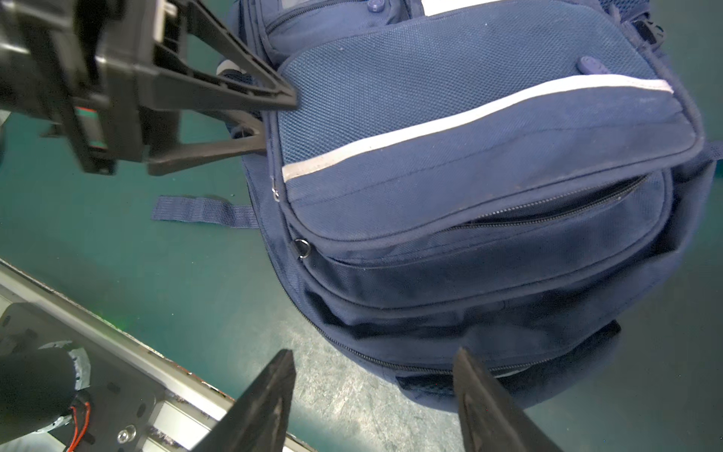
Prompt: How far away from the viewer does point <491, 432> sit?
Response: About 71 millimeters

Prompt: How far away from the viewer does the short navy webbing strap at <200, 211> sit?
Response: About 276 millimeters

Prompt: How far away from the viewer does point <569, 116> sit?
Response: About 139 millimeters

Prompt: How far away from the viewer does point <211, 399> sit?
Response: About 233 millimeters

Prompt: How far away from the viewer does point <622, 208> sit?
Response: About 159 millimeters

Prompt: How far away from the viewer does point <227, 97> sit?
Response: About 141 millimeters

